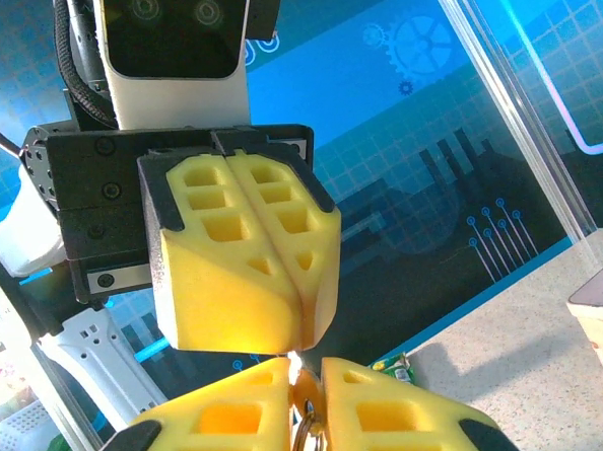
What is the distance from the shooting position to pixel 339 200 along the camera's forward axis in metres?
0.785

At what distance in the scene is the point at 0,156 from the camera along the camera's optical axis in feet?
2.409

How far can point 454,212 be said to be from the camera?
2.652 ft

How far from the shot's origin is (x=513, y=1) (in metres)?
0.712

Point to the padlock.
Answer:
[297, 442]

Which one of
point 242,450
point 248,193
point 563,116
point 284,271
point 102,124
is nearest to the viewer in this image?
point 242,450

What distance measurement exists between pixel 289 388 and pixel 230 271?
2.9cm

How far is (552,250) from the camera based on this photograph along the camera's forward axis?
813mm

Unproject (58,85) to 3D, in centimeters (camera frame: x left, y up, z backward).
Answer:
(44.9, 25.9, -72.9)

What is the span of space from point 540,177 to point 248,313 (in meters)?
0.893

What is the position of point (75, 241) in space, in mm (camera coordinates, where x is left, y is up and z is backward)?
(78, -6, -137)

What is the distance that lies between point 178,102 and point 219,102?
0.047 feet

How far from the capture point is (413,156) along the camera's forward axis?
2.631ft

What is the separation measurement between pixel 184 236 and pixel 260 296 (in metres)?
0.024

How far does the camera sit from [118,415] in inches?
15.79

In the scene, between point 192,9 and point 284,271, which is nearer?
point 284,271

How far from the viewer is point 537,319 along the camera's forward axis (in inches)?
23.18

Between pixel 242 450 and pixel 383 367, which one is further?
pixel 383 367
